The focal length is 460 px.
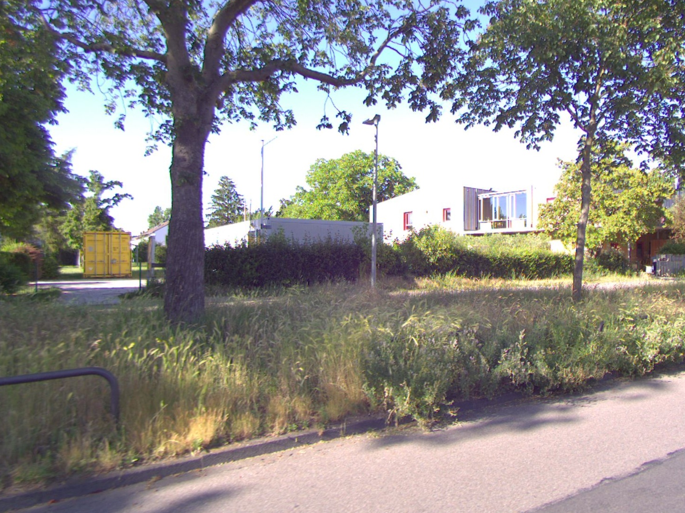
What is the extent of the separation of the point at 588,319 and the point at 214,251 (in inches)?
465

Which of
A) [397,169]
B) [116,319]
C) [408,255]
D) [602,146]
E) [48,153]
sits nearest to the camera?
[116,319]

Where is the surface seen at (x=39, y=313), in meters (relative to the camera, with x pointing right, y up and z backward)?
(-3.77, -0.69, -6.17)

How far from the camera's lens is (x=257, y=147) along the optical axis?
2019 centimetres

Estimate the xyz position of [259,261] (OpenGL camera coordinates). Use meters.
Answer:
(-2.81, -0.15, -16.19)

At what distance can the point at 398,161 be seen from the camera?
216 ft

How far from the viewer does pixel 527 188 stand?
1560 inches

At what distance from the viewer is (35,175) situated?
15.3 metres

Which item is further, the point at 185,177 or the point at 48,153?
the point at 48,153

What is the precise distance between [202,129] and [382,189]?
58.8 metres

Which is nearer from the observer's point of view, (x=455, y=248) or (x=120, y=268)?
(x=455, y=248)

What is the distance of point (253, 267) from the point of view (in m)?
16.3

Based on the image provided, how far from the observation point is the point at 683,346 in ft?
21.8

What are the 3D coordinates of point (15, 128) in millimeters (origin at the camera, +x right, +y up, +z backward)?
(-8250, 3138, -12513)

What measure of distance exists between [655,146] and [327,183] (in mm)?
53132

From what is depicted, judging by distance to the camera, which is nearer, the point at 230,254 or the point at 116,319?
the point at 116,319

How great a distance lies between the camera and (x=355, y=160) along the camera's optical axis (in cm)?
6143

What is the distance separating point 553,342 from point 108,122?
28.6 feet

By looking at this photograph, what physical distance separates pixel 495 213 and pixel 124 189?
125 feet

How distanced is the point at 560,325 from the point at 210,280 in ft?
37.9

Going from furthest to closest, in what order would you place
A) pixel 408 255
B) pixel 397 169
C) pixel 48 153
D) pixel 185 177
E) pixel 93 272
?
1. pixel 397 169
2. pixel 93 272
3. pixel 408 255
4. pixel 48 153
5. pixel 185 177

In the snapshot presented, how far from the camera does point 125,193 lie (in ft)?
169

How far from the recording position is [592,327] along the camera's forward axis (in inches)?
246
